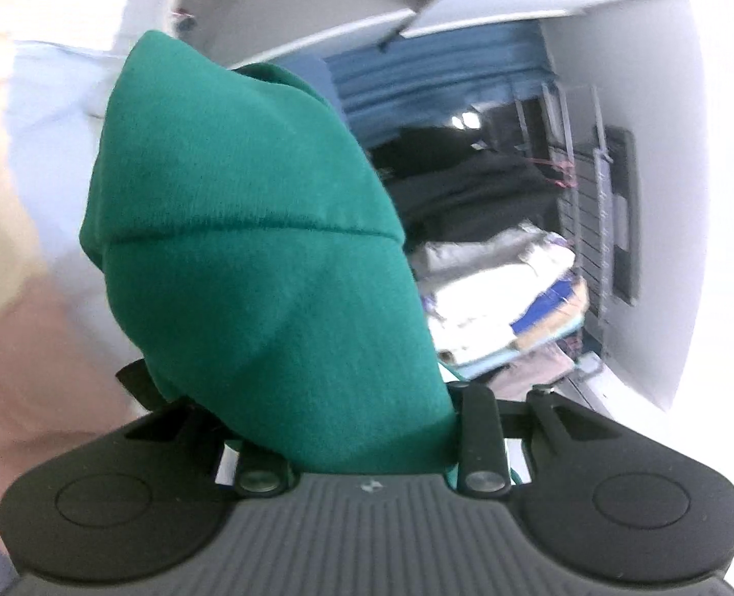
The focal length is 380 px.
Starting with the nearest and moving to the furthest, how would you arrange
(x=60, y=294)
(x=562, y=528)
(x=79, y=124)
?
(x=562, y=528), (x=60, y=294), (x=79, y=124)

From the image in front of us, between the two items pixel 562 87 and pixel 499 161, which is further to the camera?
pixel 562 87

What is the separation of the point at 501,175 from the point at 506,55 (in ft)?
4.359

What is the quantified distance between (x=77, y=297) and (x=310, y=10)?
1.342 m

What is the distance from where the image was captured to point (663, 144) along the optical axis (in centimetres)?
144.6

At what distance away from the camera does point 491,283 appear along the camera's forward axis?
156.6 cm

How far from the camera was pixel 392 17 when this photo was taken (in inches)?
45.66

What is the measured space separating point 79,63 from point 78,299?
1.060 feet

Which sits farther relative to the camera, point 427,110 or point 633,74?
point 427,110

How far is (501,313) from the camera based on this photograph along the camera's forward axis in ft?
5.291

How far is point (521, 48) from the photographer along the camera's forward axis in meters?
2.061

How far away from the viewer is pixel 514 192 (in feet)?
4.732

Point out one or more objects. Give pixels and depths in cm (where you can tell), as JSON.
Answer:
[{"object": "blue curtain", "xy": [435, 86], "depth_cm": 215.9}, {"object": "wire rack", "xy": [599, 203]}, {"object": "thick green garment", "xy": [251, 188]}]

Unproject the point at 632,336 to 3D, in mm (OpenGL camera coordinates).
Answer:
(1996, -313, -2379)

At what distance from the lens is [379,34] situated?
1.487m

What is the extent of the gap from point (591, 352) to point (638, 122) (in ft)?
5.965

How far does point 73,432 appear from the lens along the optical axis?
0.246m

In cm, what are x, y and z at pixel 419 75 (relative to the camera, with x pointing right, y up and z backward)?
(32.8, 140.4, -211.4)
